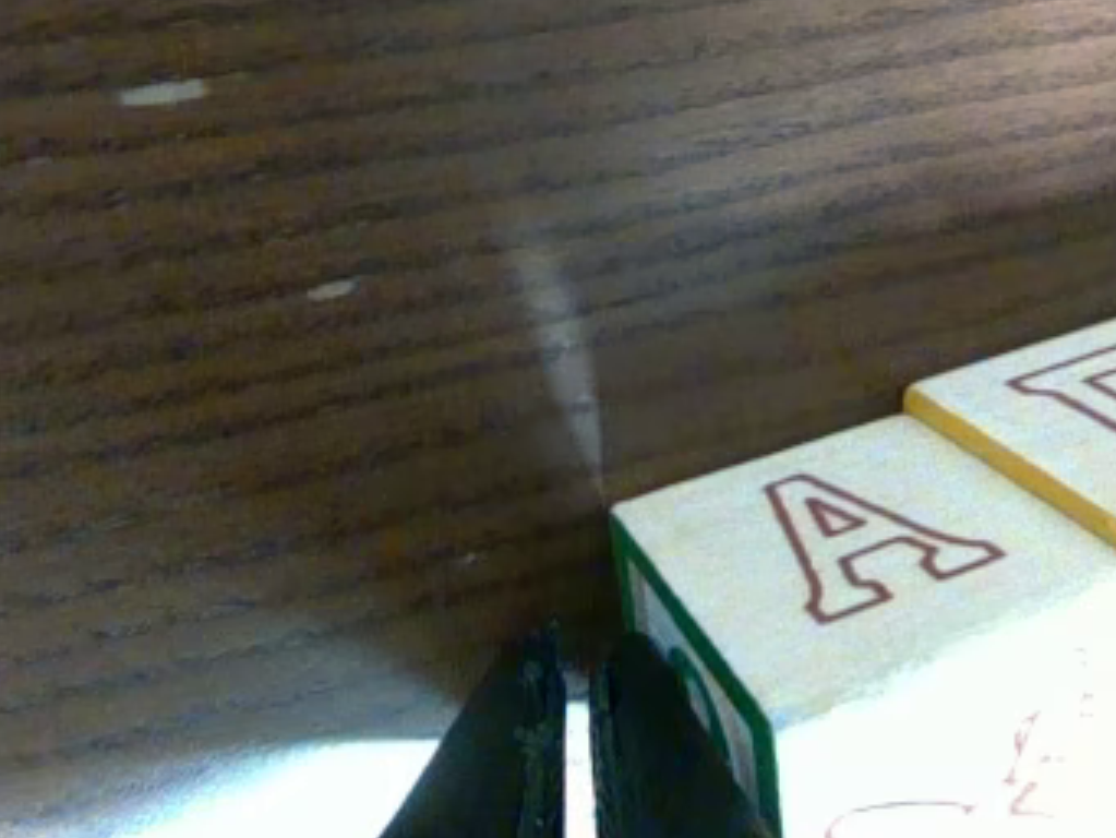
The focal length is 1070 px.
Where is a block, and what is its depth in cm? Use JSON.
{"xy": [865, 590], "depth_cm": 7.8}
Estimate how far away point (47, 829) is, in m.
0.085
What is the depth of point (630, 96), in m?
0.083
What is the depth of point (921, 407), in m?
0.099
